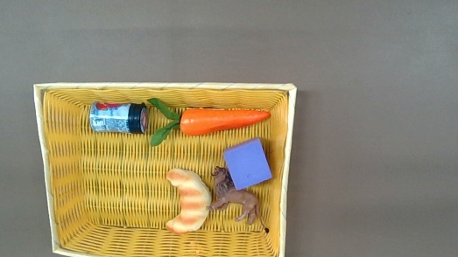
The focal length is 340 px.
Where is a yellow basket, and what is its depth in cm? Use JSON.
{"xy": [112, 198], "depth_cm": 60.2}
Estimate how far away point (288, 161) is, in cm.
50.9
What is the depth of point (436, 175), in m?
0.559
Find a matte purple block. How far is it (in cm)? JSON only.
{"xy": [246, 162], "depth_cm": 51.7}
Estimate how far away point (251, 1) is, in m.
0.521
